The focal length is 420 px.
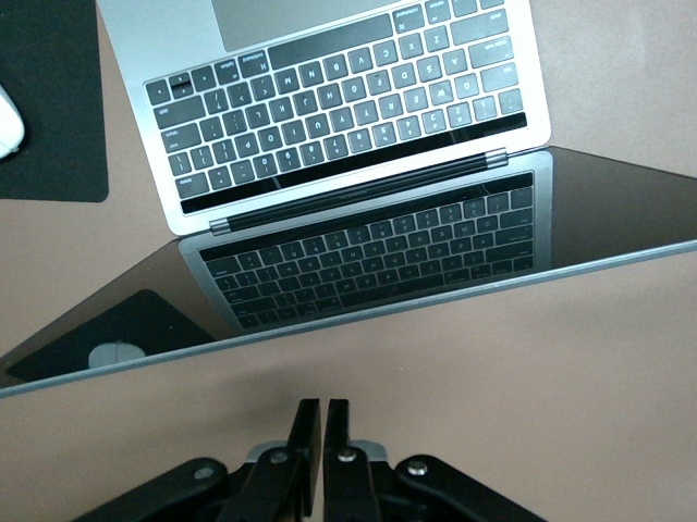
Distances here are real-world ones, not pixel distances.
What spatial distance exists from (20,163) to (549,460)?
507 mm

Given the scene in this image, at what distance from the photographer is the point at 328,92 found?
312 millimetres

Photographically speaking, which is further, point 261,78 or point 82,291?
point 82,291

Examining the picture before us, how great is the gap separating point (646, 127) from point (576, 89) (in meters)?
0.058

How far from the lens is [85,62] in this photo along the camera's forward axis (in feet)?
1.074

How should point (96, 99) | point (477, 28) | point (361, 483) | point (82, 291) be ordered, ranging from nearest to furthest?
1. point (361, 483)
2. point (477, 28)
3. point (96, 99)
4. point (82, 291)

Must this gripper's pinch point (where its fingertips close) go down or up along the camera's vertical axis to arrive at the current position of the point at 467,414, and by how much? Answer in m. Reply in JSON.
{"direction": "down", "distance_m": 0.063}

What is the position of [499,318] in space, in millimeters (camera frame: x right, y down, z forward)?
(118, 42, 337)

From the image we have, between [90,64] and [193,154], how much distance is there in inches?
4.25

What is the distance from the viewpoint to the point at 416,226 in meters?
0.318

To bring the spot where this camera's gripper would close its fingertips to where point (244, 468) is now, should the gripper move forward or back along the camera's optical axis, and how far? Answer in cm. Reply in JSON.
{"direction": "back", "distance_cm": 4.2}

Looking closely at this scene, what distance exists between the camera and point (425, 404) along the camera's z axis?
355mm

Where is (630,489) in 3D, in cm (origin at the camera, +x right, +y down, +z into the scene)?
(23.5, 19.0, 35.4)

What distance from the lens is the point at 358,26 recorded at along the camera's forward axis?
0.302m

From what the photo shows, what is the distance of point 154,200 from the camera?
34.3 cm

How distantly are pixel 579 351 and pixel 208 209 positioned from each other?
1.044 ft

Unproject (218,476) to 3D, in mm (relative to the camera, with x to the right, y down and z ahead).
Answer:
(-35, 55, 108)

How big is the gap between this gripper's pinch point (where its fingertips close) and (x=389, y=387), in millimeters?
199

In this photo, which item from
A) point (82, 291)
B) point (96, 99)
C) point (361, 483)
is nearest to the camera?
point (361, 483)

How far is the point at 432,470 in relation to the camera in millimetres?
108

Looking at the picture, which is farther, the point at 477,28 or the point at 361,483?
the point at 477,28

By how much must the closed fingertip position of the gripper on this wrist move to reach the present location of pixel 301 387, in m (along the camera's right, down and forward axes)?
(-0.033, 0.042, 0.197)

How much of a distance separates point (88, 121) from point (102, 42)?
0.199 ft

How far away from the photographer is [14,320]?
37.1 cm

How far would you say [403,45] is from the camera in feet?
0.991

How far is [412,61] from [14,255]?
0.366 meters

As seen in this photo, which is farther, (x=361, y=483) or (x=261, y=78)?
(x=261, y=78)
